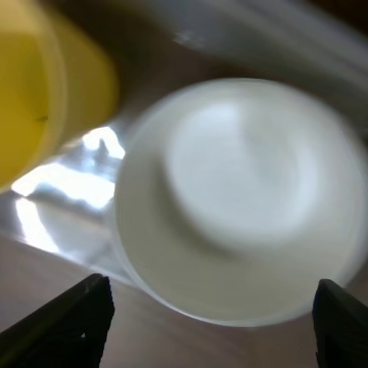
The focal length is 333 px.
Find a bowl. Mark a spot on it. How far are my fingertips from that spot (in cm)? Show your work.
Where the fingertips would meet: pixel (208, 304), depth ≈ 9.5 cm
Bowl: pixel (242, 199), depth ≈ 21.5 cm
Forward = object depth - fingertip depth = 21.5 - 9.5 = 12.0 cm
Right of the fingertips ≈ 2.2 cm
Down from the fingertips ≈ -2.4 cm
Total distance = √(forward² + right² + down²) = √(12.0² + 2.2² + (-2.4)²) = 12.4 cm
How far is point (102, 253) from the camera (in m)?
0.23
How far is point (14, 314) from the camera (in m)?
0.24
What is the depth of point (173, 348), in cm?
25.0
